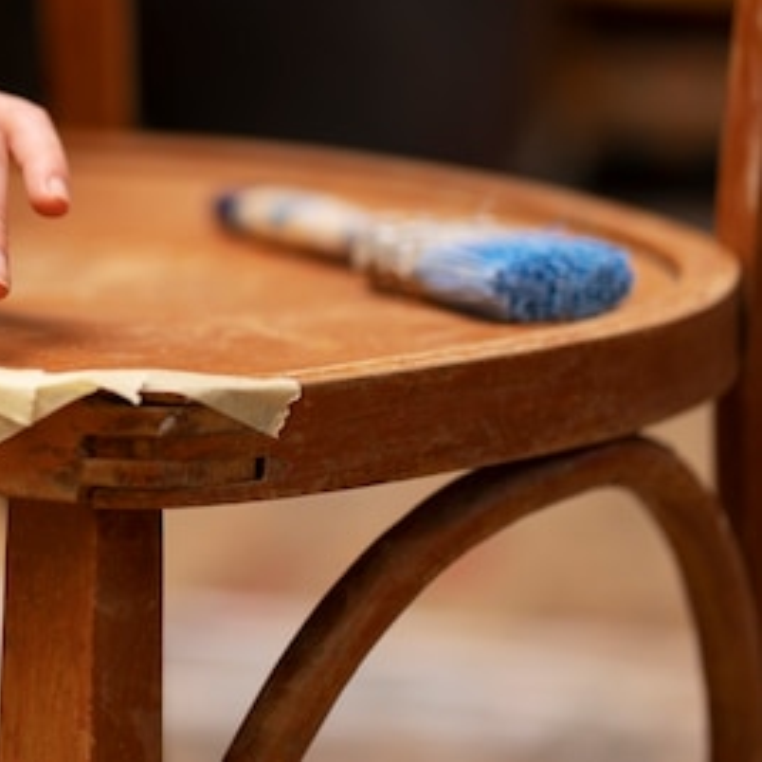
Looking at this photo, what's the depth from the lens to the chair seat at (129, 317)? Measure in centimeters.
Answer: 101 centimeters or so.
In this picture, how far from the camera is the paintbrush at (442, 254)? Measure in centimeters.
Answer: It's 103 centimeters away.
